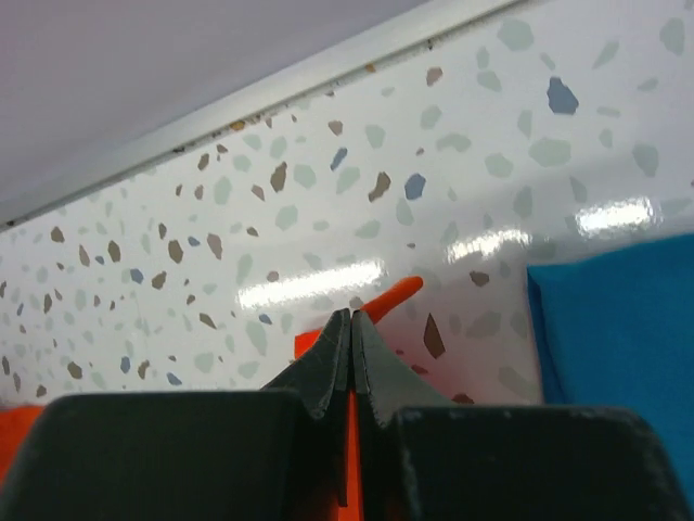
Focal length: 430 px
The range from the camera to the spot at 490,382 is 24.6cm.
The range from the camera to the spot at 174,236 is 33.3cm.
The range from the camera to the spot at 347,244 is 27.5cm.
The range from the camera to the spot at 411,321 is 26.3cm.
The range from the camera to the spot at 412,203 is 25.6cm.
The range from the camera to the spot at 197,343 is 33.3cm.
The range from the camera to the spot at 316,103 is 27.5cm.
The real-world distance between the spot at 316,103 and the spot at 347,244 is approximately 9.3cm.
